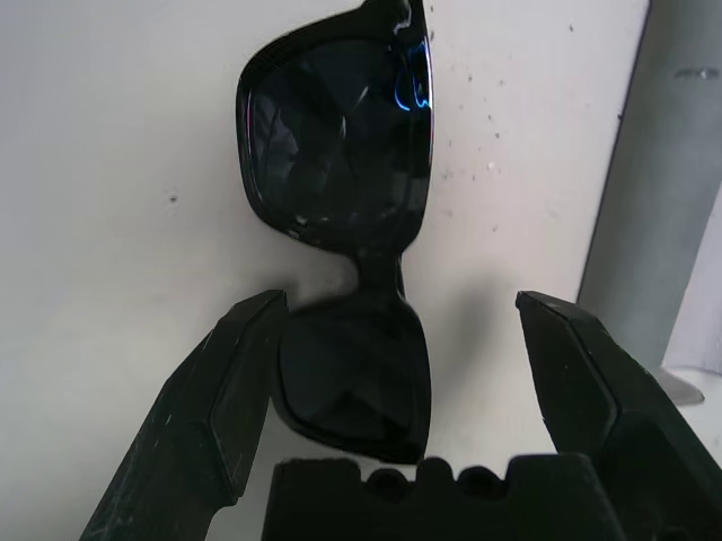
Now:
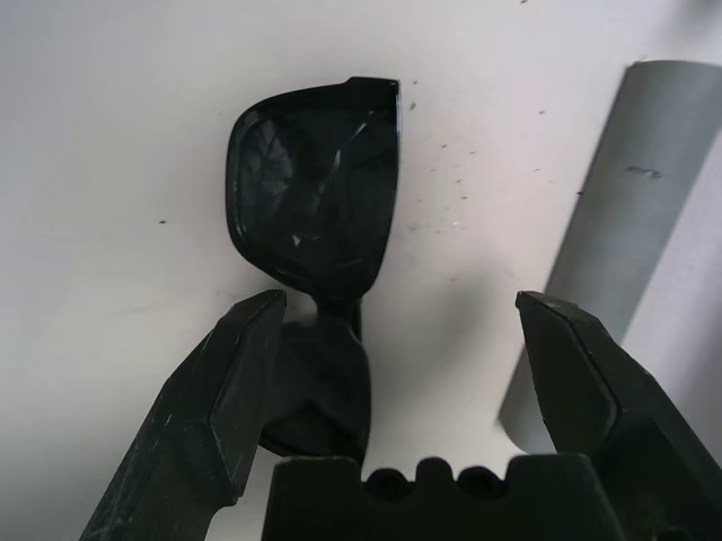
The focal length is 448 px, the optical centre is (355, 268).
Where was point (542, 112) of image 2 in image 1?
[570, 28]
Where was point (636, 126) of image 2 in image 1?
[679, 27]
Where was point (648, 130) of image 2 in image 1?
[694, 27]
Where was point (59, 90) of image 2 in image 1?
[37, 57]
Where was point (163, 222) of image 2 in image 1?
[171, 200]
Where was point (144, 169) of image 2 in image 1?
[145, 140]
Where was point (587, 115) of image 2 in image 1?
[620, 26]
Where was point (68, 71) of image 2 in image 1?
[44, 33]
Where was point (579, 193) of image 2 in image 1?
[619, 117]
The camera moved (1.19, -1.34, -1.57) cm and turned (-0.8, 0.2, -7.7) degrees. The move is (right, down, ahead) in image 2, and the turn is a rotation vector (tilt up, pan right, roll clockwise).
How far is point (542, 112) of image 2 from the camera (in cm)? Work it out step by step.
In image 1: (570, 28)
Lens distortion: small
Corrected for the turn = (570, 28) rotated by (0.8, -0.2, 7.7) degrees = (600, 51)
Shift in y = 51 - 112 = -61 px
Pixels from centre = 51 - 268 = -217 px
Depth = (focal length * move down - pixels from centre * move ahead) / shift = (448 * (-1.34) - (-217) * (-1.57)) / (-61) = (-600.32 - 340.69) / (-61) = -941.01 / (-61) = 15.4 cm
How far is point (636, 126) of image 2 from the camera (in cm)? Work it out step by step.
In image 1: (679, 27)
Lens distortion: small
Corrected for the turn = (679, 27) rotated by (0.8, -0.2, 7.7) degrees = (709, 65)
Shift in x = 709 - 636 = 73 px
Pixels from centre = 709 - 355 = 354 px
Depth = (focal length * move right - pixels from centre * move ahead) / shift = (448 * 1.19 - 354 * (-1.57)) / 73 = (533.12 - (-555.78)) / 73 = 1088.9 / 73 = 14.9 cm
